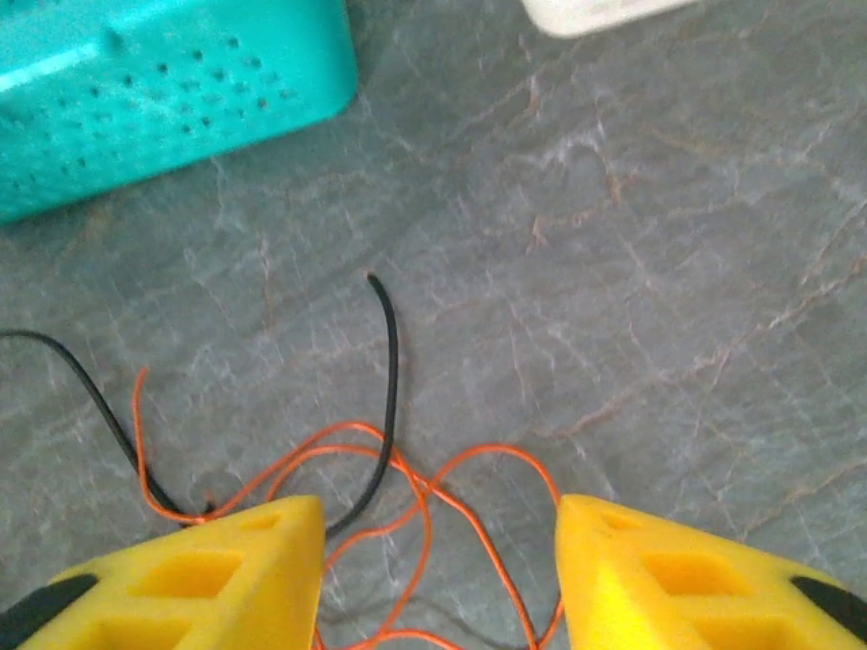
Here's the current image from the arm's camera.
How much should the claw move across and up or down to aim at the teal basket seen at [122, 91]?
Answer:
Left 0.093 m, up 0.066 m.
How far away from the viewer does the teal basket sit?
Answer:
0.154 m.
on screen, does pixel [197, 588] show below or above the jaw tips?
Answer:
Below.
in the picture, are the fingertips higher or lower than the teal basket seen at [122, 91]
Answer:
Lower.
